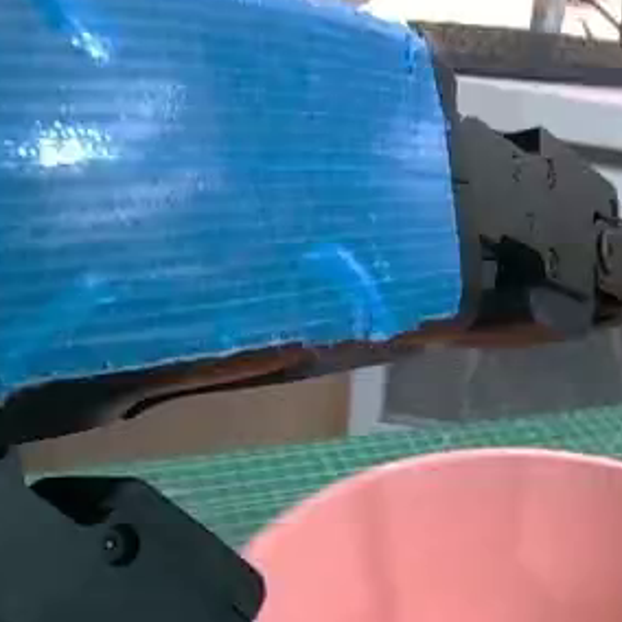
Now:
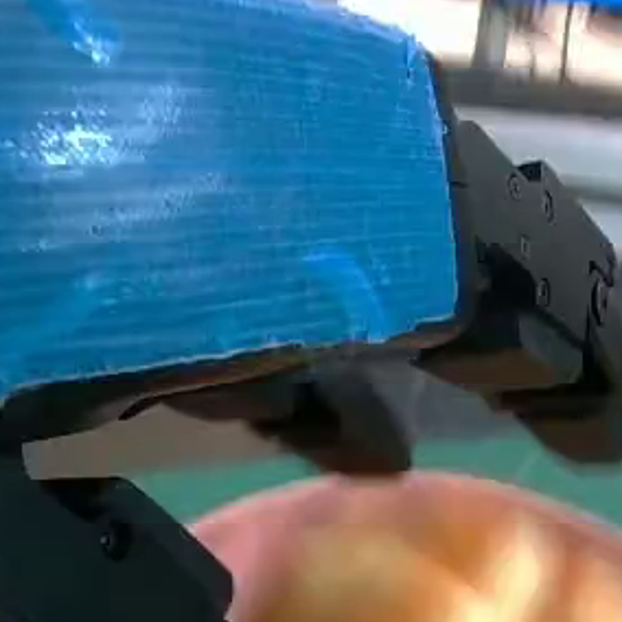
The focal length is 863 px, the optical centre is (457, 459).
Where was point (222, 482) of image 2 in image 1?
[307, 459]
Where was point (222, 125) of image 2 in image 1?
on the gripper
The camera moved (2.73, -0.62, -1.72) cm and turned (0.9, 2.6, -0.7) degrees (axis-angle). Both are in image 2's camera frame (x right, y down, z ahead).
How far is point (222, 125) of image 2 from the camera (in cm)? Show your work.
Same point in image 1: it moves with the camera, so can't triangulate
Depth: about 6.4 cm
